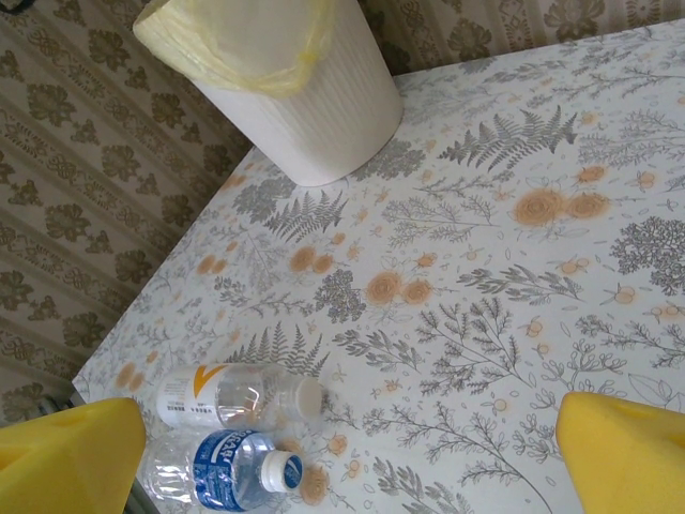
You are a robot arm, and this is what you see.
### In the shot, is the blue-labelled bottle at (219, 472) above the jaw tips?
no

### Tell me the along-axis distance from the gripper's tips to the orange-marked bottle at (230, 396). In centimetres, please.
22.8 cm

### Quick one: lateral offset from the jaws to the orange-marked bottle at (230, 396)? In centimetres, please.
10.7 cm left

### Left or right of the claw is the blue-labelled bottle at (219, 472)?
left

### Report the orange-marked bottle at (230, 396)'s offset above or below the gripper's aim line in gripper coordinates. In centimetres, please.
21.1 cm down

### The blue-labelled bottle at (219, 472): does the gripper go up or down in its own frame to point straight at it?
down

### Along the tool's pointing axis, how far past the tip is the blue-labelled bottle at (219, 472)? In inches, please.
6.5 in

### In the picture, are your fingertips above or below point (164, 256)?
below

